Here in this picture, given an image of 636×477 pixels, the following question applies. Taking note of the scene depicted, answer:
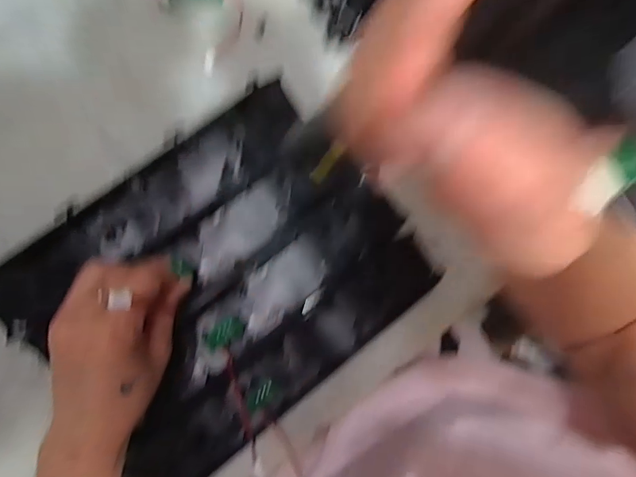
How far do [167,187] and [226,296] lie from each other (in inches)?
3.73

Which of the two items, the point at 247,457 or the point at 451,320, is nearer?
the point at 247,457

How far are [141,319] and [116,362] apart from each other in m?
0.027

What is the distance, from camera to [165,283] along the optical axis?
274 mm

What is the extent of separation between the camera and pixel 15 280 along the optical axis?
293mm

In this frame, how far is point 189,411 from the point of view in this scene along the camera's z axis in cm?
30.6

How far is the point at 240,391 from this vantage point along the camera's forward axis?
314 millimetres

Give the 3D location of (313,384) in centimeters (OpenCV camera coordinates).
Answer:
(-0.3, 11.4, 32.2)

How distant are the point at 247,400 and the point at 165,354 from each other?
0.078 meters

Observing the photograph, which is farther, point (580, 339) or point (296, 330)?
point (296, 330)

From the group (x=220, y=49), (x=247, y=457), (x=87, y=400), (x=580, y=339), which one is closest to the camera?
(x=87, y=400)

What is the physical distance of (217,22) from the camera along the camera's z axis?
34.5cm

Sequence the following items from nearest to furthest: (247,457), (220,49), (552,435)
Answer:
(552,435), (247,457), (220,49)

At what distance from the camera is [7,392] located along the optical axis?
0.295 m

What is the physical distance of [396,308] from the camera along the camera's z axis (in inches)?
13.12

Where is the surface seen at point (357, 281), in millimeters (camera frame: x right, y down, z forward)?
(31, 35, 331)

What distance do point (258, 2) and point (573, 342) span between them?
0.339m

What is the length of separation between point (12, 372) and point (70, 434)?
3.75 inches

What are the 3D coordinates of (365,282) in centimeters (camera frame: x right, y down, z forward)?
(3.7, 3.5, 33.1)

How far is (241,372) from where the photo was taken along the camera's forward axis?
0.317 m

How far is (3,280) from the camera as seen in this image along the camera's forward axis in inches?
11.35

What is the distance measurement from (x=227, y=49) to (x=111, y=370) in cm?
25.7

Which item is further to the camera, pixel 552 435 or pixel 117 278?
pixel 117 278
